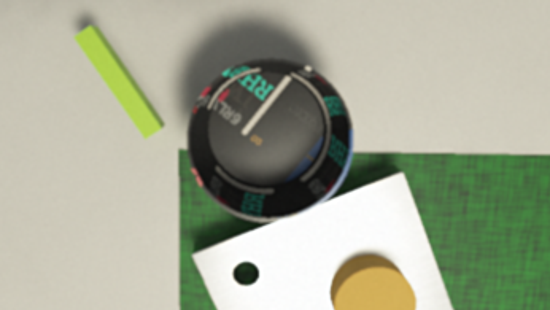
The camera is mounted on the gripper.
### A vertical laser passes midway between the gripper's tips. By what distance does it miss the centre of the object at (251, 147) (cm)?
About 3.3 cm.

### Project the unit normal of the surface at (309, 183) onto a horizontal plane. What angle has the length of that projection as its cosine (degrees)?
About 17 degrees.

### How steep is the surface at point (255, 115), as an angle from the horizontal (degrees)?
About 0 degrees.

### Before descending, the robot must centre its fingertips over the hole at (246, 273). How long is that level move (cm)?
About 6.3 cm.

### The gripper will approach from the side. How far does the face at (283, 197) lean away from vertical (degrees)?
About 16 degrees.

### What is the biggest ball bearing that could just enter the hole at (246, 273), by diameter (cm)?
About 1.7 cm.

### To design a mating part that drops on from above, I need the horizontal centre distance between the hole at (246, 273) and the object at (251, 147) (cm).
About 8.1 cm.

